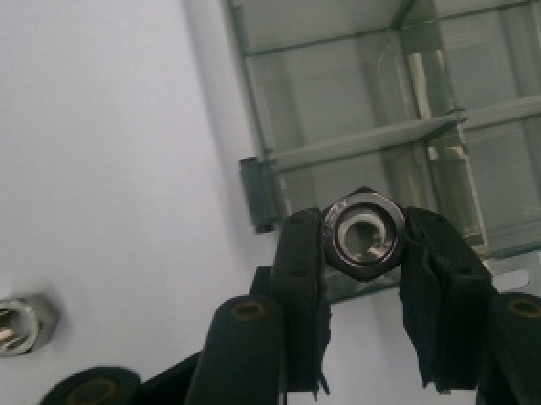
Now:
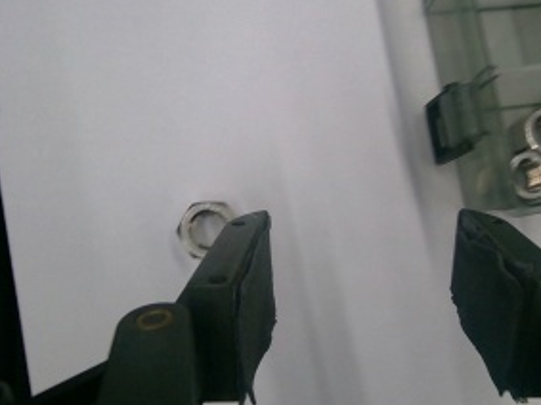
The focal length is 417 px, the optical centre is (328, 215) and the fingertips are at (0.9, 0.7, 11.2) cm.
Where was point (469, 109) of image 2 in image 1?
[267, 187]
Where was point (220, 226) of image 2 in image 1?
[25, 324]
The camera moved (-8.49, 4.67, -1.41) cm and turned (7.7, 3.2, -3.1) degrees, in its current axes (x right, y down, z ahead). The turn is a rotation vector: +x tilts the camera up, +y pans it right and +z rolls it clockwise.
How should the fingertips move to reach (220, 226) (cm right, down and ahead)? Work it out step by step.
Match in image 1: (25, 324)
Lens distortion: small
Corrected for the turn = (25, 324) rotated by (-7.7, -3.2, 3.1) degrees = (-35, 374)
Parallax in x = -35 - 220 = -255 px
Pixels from centre = -35 - 328 = -363 px
Depth = (focal length * move right - pixels from centre * move ahead) / parallax = (417 * (-8.49) - (-363) * (-1.41)) / (-255) = (-3540.33 - 511.83) / (-255) = -4052.16 / (-255) = 15.9 cm
Right of the camera = (x - centre x) * depth / focal length = (220 - 328) * 15.9 / 417 = -4.1 cm
Down from the camera = (y - centre y) * depth / focal length = (226 - 215) * 15.9 / 417 = 0.4 cm
From the fingertips = (right, down, depth) - fingertips = (-4.1, 0.4, 15.9) - (0.9, 0.7, 11.2) = (-5.0, -0.3, 4.7) cm
Is that point where the fingertips would close? no
